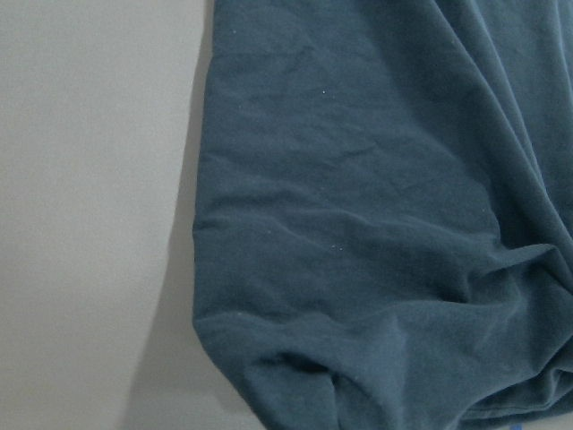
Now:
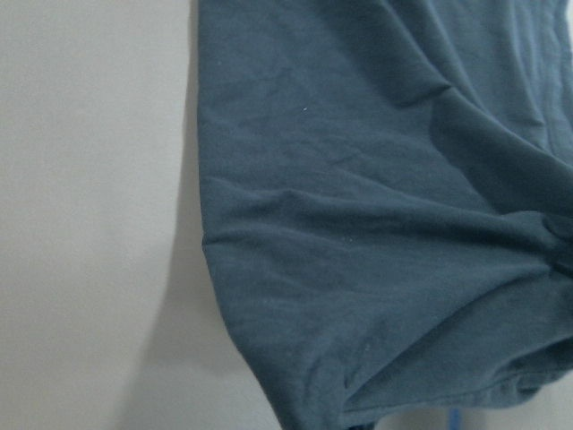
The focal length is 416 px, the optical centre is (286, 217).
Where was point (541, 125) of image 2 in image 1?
out of view
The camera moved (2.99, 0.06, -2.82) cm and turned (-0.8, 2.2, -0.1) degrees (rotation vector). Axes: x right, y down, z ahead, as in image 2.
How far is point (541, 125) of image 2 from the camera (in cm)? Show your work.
In image 1: out of view, so can't triangulate
Depth by eye: about 35.9 cm
